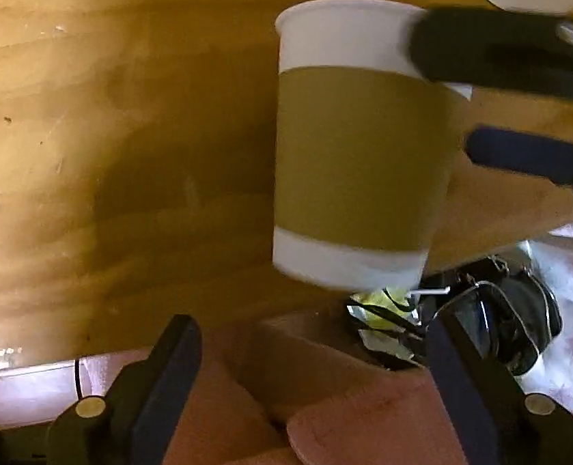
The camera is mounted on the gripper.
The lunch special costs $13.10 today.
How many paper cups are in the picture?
There is one paper cup.
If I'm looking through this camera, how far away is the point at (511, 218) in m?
0.222 m.
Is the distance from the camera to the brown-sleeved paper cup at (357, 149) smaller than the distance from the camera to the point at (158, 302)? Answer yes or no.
Yes.
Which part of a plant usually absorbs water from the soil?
The roots
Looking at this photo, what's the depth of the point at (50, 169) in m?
0.125 m.
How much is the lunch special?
$13.10
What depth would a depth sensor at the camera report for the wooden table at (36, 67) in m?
0.118 m.
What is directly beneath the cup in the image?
A wooden surface is beneath the cup.
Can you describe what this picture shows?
A close view from a gripper shows a white cup with a brown band over a wooden tabletop, with a reddish-brown surface and some dark, shiny items below.
